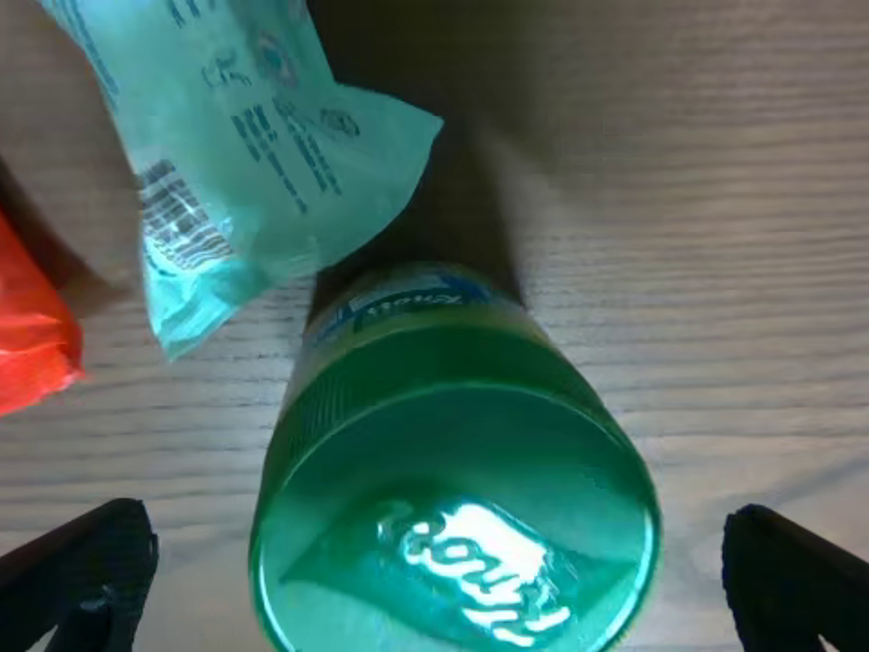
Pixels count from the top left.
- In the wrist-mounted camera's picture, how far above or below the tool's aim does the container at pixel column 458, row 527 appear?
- Up: 0.6 cm
